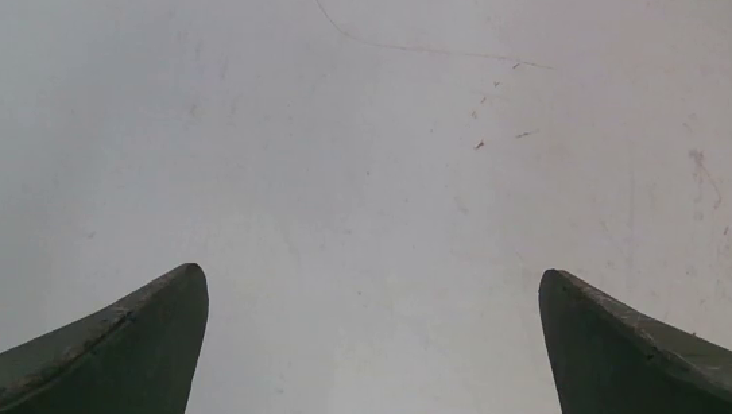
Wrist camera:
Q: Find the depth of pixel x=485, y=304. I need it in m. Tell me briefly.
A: Pixel x=485, y=304 sits about 0.343 metres away.
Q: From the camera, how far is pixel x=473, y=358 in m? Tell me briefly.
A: Looks like 0.336 metres.
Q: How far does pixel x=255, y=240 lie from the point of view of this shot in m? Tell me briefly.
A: Approximately 0.334 metres.
